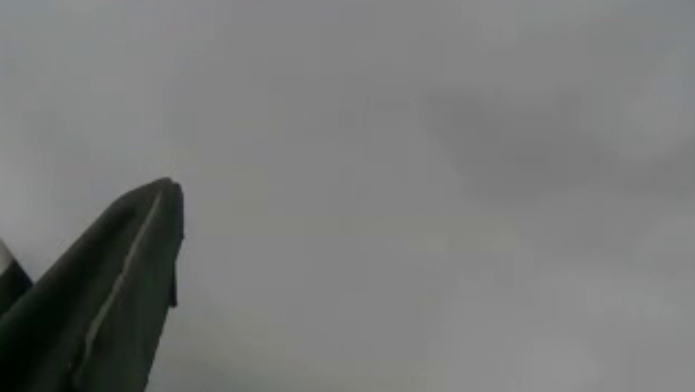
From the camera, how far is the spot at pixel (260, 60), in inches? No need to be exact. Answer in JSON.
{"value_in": 10}

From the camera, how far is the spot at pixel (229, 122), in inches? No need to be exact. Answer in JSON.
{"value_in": 12}

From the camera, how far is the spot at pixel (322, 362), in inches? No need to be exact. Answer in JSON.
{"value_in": 16}

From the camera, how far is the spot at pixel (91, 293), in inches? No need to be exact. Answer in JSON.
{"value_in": 4}

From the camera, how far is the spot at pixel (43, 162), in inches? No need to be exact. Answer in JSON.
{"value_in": 14}

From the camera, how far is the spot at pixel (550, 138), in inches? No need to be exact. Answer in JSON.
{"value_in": 9}

